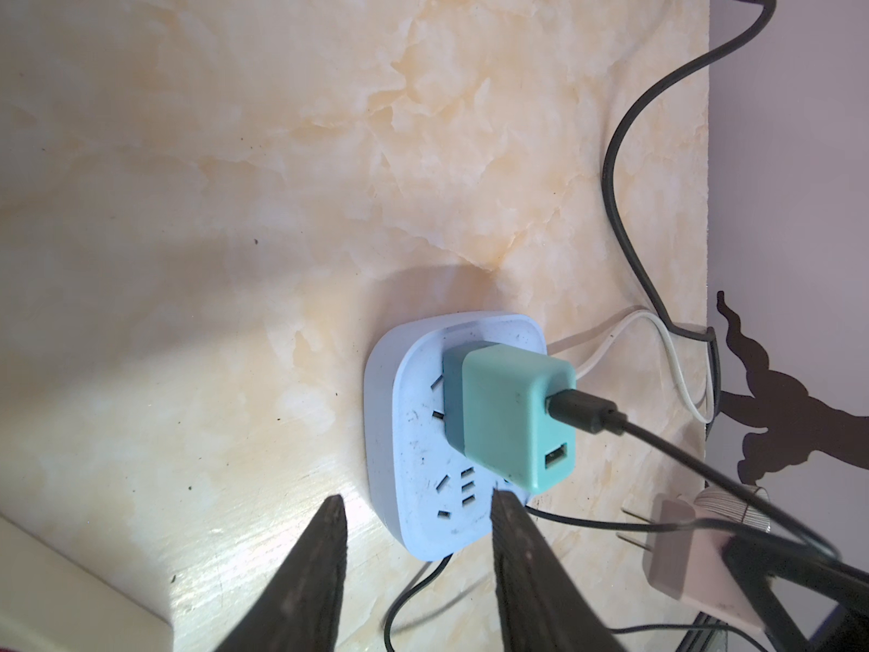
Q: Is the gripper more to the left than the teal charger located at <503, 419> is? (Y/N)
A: Y
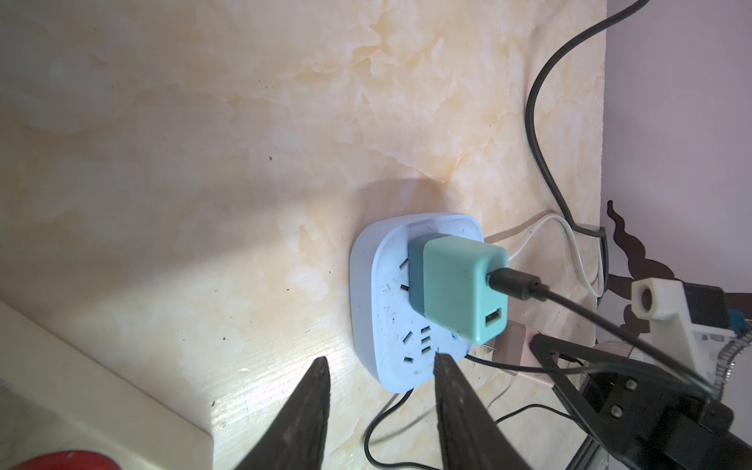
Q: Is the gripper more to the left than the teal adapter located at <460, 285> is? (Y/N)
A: Y
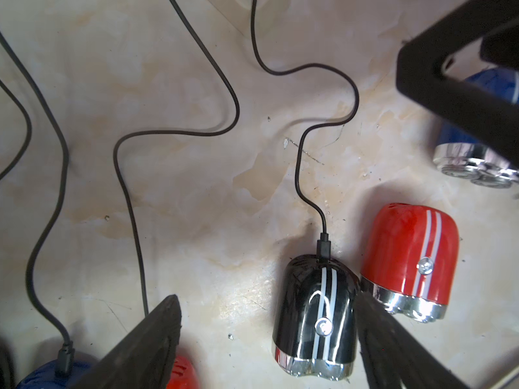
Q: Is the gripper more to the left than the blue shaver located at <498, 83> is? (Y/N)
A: Y
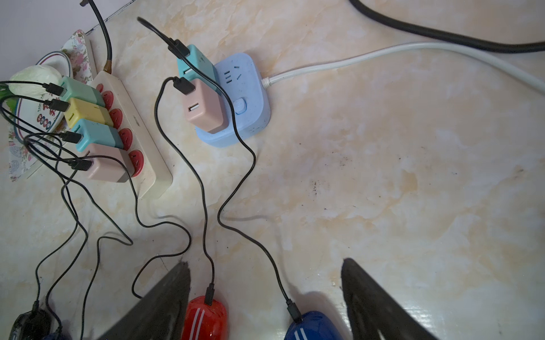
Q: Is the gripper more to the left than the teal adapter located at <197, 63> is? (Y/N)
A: N
